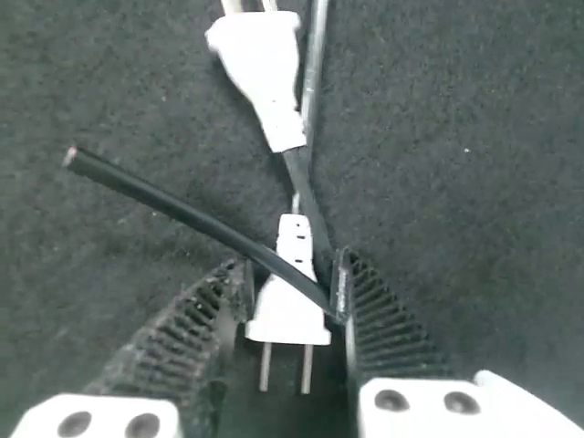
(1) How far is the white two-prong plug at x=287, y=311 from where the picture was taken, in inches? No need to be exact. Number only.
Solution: 5
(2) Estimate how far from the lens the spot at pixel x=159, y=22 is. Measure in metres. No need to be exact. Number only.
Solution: 0.13
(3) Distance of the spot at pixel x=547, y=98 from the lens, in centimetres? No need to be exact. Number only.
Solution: 15
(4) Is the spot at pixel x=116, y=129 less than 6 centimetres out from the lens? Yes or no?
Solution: No
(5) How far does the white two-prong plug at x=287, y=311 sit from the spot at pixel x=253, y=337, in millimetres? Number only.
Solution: 12
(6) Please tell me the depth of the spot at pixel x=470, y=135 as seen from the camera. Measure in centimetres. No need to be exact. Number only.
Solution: 15
